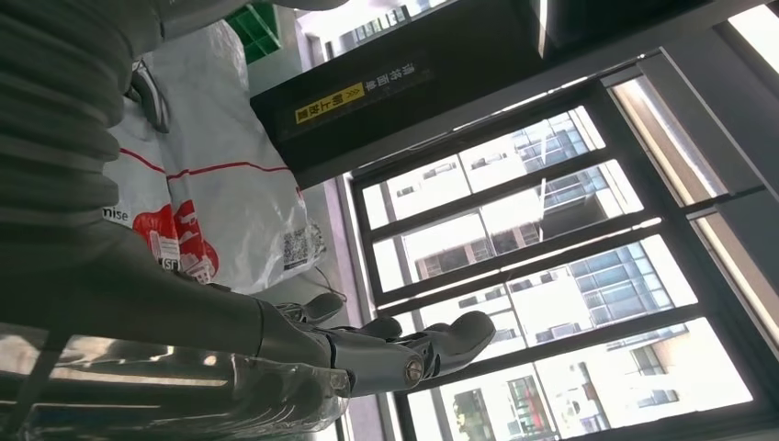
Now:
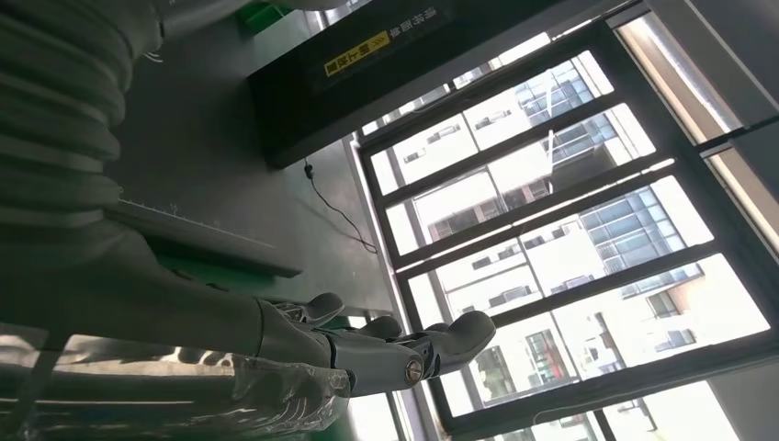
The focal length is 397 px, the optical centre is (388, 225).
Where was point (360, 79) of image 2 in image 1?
[330, 130]
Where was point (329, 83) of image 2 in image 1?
[298, 130]
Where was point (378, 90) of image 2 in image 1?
[346, 144]
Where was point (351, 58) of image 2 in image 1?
[323, 107]
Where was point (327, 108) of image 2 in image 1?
[292, 157]
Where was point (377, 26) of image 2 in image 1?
[352, 77]
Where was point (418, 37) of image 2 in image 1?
[394, 92]
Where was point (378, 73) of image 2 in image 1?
[348, 126]
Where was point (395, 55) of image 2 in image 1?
[368, 109]
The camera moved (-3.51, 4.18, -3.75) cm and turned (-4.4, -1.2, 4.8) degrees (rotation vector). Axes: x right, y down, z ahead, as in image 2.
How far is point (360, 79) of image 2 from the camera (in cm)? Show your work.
Match in image 1: (330, 130)
Lens distortion: small
Corrected for the turn = (330, 130) rotated by (4.4, 1.2, -4.8) degrees = (328, 102)
Disparity in x = 328 − 360 = -32 px
Pixels from centre = 328 − 388 = -60 px
Depth = (focal length × move right − pixels from centre × move ahead) / disparity = (397 × (-3.51) − (-60) × (-3.75)) / (-32) = (-1393.47 − 225) / (-32) = -1618.47 / (-32) = 50.6 cm
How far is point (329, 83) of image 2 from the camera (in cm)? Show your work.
Match in image 1: (298, 130)
Lens distortion: small
Corrected for the turn = (298, 130) rotated by (4.4, 1.2, -4.8) degrees = (296, 105)
Disparity in x = 296 − 329 = -33 px
Pixels from centre = 296 − 388 = -92 px
Depth = (focal length × move right − pixels from centre × move ahead) / disparity = (397 × (-3.51) − (-92) × (-3.75)) / (-33) = (-1393.47 − 345) / (-33) = -1738.47 / (-33) = 52.7 cm
